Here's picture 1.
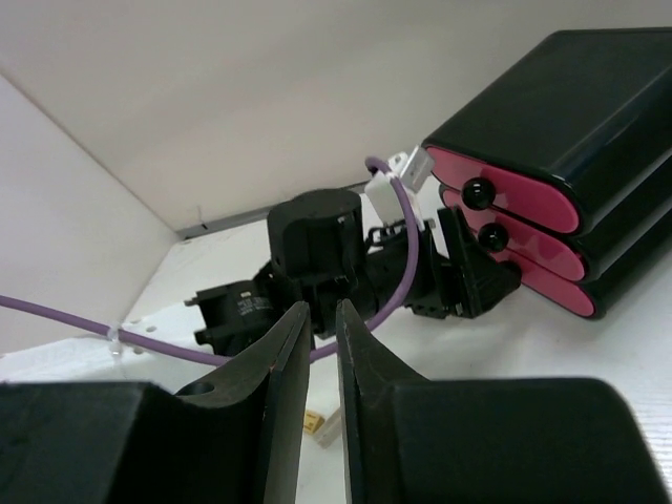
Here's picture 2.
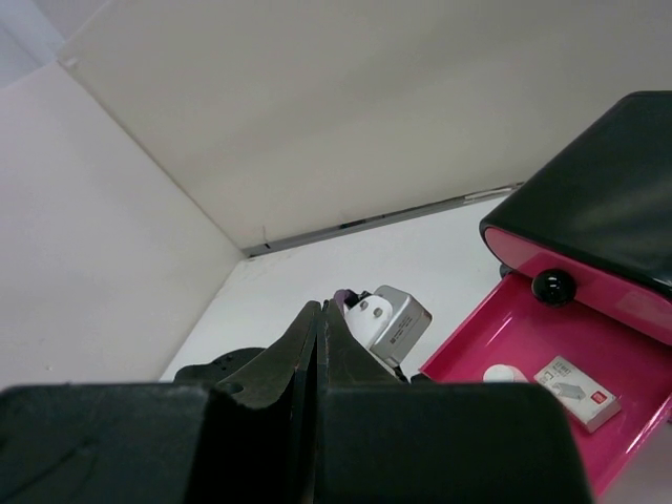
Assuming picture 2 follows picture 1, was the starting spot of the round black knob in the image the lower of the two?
no
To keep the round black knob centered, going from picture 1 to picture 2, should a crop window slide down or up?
down
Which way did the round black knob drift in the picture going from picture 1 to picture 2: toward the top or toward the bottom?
toward the bottom
